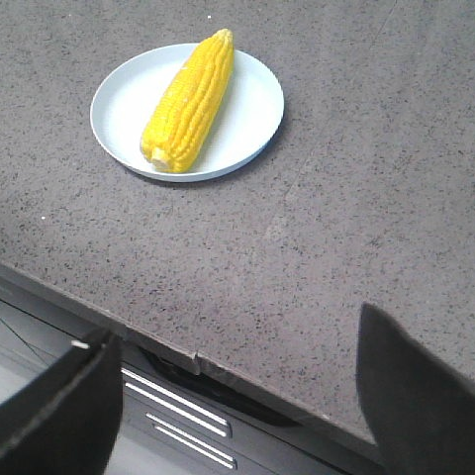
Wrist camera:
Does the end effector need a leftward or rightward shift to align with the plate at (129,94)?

It's left for the plate at (129,94).

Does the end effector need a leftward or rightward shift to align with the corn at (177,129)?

It's left for the corn at (177,129).

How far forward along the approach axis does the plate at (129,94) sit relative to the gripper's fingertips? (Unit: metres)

0.410 m from the fingertips.

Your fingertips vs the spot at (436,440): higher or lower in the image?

The fingertips are higher in the image.

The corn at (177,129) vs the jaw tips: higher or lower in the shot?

The corn at (177,129) is higher in the shot.

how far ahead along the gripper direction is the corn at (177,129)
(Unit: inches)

12.3 in more.

